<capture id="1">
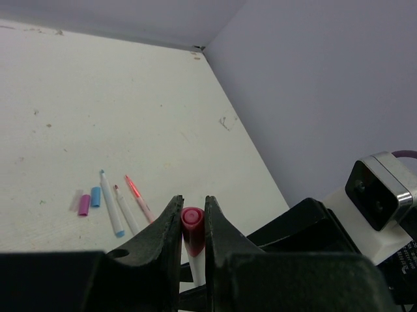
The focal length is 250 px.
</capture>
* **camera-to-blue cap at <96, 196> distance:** 39 centimeters
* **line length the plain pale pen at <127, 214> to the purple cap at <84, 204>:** 7 centimeters
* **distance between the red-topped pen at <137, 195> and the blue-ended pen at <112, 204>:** 5 centimeters
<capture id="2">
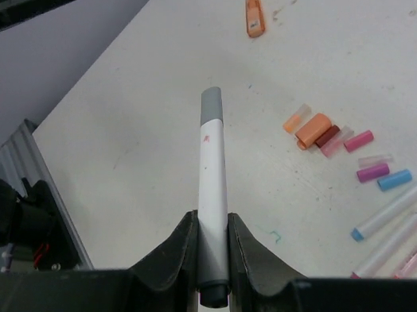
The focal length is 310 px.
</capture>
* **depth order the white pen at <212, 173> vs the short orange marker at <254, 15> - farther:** the short orange marker
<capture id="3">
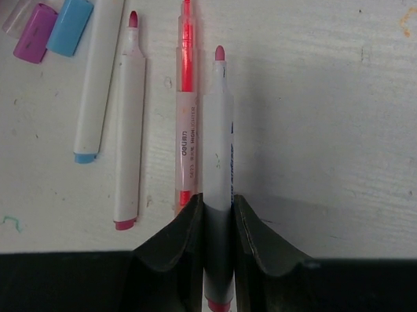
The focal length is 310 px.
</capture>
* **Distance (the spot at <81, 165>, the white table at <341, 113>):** 14 centimeters
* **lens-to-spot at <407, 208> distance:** 13 centimeters
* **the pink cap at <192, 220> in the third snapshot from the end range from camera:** 12 centimeters
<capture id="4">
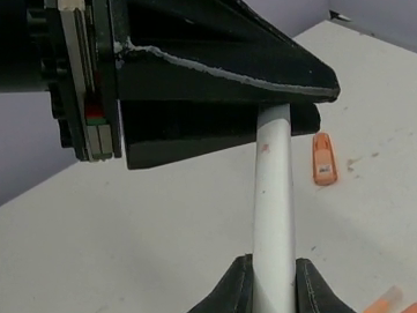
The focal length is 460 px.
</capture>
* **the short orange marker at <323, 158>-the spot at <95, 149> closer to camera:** the spot at <95, 149>
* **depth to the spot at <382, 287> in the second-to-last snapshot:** 3 centimeters
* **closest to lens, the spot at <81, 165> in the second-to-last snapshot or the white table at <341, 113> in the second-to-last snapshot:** the white table at <341, 113> in the second-to-last snapshot
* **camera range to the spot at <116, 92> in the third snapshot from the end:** 59 centimeters
